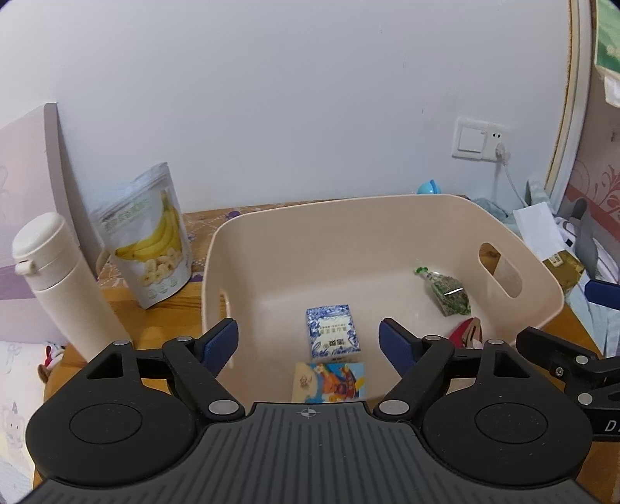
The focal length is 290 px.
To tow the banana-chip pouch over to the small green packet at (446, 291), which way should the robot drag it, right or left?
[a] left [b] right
[b] right

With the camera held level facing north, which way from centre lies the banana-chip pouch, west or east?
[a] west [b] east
[a] west

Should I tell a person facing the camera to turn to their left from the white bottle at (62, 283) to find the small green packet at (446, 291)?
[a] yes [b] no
[a] yes

